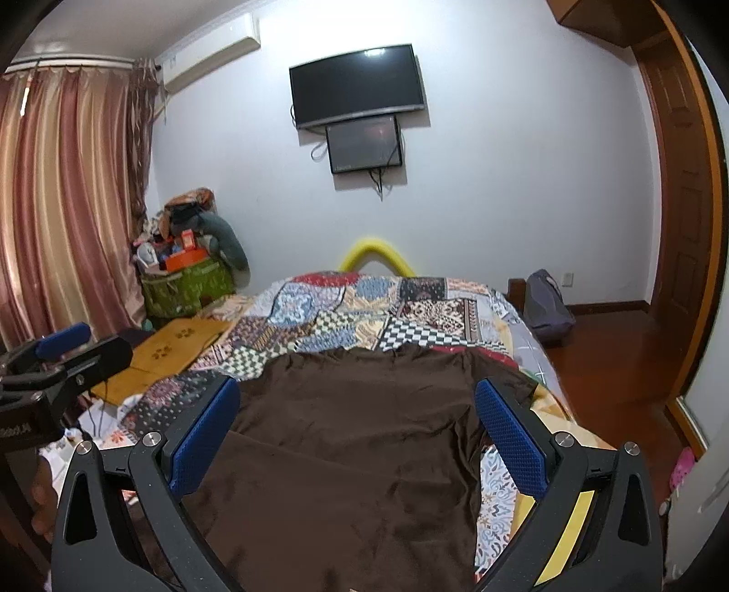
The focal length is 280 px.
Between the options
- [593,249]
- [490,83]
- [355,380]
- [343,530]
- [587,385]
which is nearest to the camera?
[343,530]

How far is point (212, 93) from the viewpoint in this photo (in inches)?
54.31

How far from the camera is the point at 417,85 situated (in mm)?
1139

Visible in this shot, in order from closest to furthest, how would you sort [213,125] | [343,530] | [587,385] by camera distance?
[343,530] < [587,385] < [213,125]

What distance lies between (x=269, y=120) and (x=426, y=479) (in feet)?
6.088

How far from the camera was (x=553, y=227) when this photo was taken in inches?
52.17

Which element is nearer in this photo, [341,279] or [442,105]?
[341,279]

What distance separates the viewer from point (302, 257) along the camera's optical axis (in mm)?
1731

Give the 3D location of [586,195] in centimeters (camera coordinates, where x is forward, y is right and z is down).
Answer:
(118.3, 139.7, -65.1)

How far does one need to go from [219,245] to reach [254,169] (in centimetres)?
53.6

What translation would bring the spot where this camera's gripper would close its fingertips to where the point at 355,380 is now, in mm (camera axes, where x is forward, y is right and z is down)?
(284, -2, 80)

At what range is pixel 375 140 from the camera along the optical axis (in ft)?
4.277

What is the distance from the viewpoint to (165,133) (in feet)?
5.080

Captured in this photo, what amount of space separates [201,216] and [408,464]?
1.766 meters

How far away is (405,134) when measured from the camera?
4.326 feet

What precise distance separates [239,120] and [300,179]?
0.629 m

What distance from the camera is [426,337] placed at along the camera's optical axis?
0.507m

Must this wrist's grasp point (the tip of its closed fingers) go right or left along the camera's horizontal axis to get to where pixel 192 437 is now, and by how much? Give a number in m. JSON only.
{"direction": "left", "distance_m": 0.050}

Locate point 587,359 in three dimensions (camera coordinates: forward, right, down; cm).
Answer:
(109.4, 122.9, 30.0)

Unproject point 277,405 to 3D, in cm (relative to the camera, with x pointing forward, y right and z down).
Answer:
(37.8, -11.3, 15.0)

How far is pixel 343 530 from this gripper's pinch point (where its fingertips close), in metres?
0.174

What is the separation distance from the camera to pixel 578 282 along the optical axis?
1.407 meters

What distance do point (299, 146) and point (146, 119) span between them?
4.655 ft

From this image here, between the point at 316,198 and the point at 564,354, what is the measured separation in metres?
1.648

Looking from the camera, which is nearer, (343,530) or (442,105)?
(343,530)

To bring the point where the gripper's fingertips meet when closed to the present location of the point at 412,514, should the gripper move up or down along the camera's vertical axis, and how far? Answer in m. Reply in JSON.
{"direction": "down", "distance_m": 0.162}

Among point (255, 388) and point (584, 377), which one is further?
point (584, 377)
